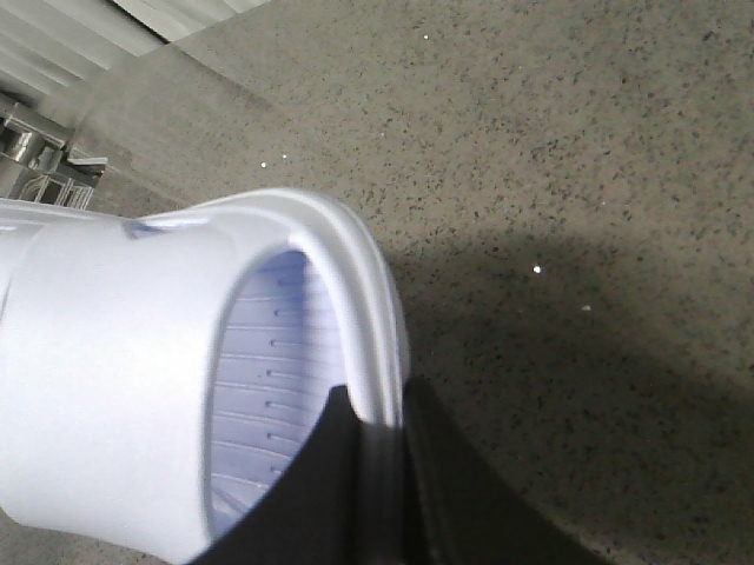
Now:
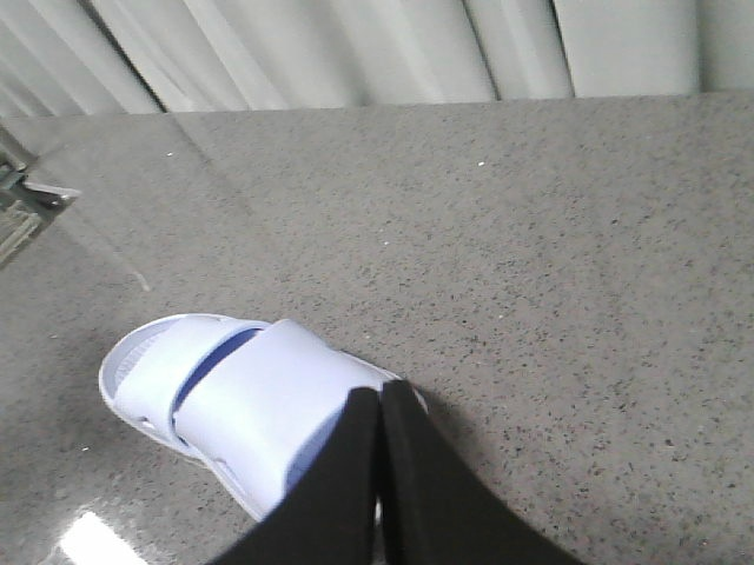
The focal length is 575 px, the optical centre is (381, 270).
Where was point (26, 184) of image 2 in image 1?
[70, 160]
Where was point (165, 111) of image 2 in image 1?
[167, 42]
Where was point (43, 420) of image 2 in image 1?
hidden
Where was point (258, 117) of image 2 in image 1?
[245, 19]
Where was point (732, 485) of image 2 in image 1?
out of view
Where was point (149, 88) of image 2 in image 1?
[142, 22]
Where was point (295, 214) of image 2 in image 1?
[289, 135]
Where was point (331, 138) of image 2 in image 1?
[318, 21]
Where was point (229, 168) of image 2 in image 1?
[224, 94]
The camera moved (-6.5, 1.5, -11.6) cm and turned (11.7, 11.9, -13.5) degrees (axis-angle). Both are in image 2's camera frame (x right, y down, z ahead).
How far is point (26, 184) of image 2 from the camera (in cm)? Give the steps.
In image 1: (70, 160)
Lens distortion: small
With the camera's turn undone = (70, 160) rotated by (-11.7, -11.9, 13.5) degrees = (-65, 179)
Parallax in x = -65 - 26 = -91 px
Pixels from centre = -65 - 381 = -446 px
Depth = (focal length * move right - pixels from centre * move ahead) / parallax = (575 * (-6.5) - (-446) * (-11.6)) / (-91) = (-3737.5 - 5173.6) / (-91) = -8911.1 / (-91) = 97.9 cm
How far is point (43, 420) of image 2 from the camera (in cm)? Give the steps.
In image 1: hidden, so can't triangulate
Depth: about 50.9 cm
